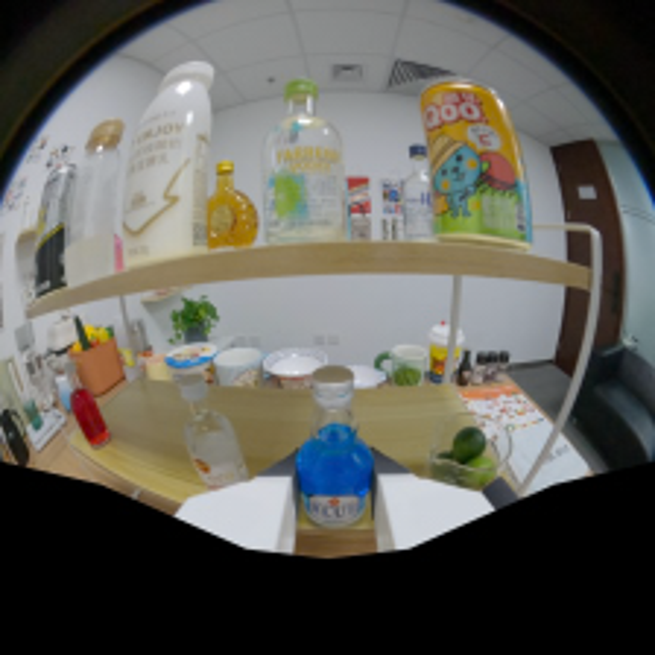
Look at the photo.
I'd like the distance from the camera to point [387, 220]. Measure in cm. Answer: 176.1
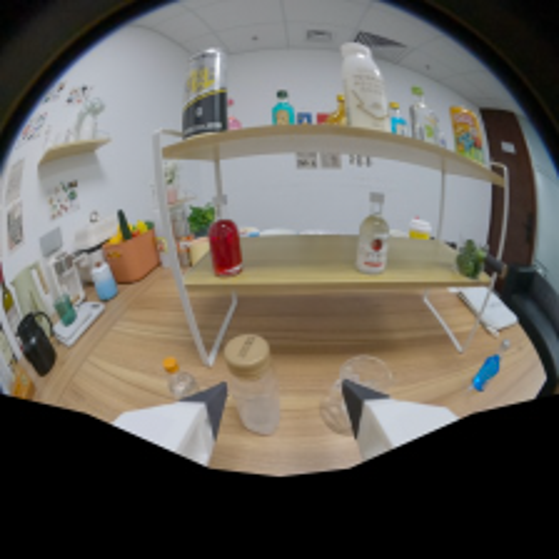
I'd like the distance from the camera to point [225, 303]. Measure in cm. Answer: 51.0
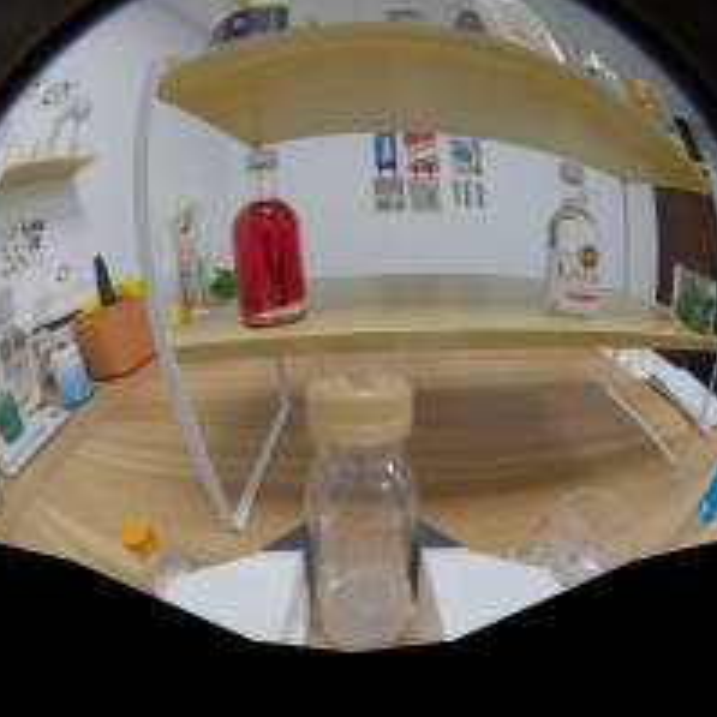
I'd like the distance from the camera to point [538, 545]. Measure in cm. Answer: 11.7
